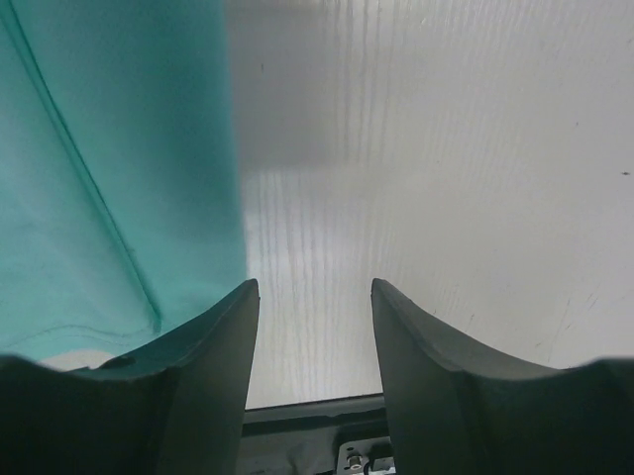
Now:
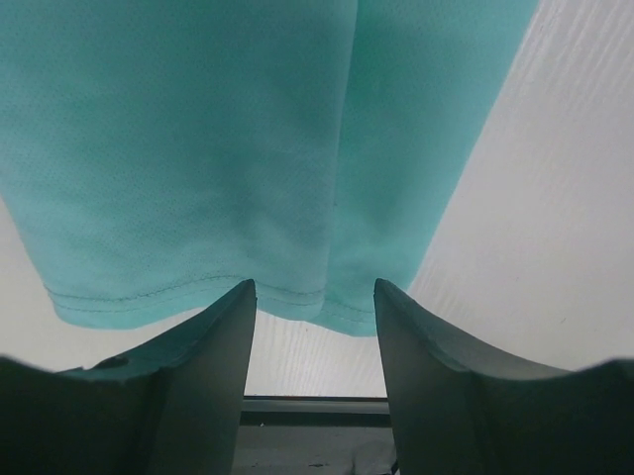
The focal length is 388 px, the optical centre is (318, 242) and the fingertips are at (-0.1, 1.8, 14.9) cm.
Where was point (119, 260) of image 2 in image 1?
out of view
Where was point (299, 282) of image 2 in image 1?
[121, 326]
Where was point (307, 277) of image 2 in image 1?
[126, 321]
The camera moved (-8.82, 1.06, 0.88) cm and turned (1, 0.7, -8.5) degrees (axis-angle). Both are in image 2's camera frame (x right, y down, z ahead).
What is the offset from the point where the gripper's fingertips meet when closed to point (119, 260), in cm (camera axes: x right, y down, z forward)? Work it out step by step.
Same point in image 1: out of view, so can't triangulate
Depth by eye ≈ 14.7 cm
Right of the camera = (x - centre x) · depth / focal length = (119 - 318) · 14.7 / 388 = -7.5 cm
Down from the camera = (y - centre y) · depth / focal length = (260 - 242) · 14.7 / 388 = 0.7 cm
From the fingertips = (right, down, depth) - fingertips = (-7.5, 0.7, 14.7) - (-0.1, 1.8, 14.9) = (-7.4, -1.1, -0.2) cm
Would closing now pinch that exact spot? no
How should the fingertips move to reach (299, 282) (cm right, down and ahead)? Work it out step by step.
Same point in image 1: (121, 326)
Lens distortion: small
Without the rotation = (121, 326) rotated by (-1, -0.7, 8.5) degrees = (103, 303)
Shift in x = 103 - 299 = -196 px
Pixels from centre = 103 - 318 = -215 px
Depth = (focal length · move right - pixels from centre · move ahead) / shift = (388 · (-8.82) - (-215) · 0.88) / (-196) = (-3422.16 - (-189.2)) / (-196) = -3232.96 / (-196) = 16.5 cm
Right of the camera = (x - centre x) · depth / focal length = (299 - 318) · 16.5 / 388 = -0.8 cm
Down from the camera = (y - centre y) · depth / focal length = (282 - 242) · 16.5 / 388 = 1.7 cm
From the fingertips = (right, down, depth) - fingertips = (-0.8, 1.7, 16.5) - (-0.1, 1.8, 14.9) = (-0.7, -0.1, 1.6) cm
Would closing now pinch that exact spot? maybe
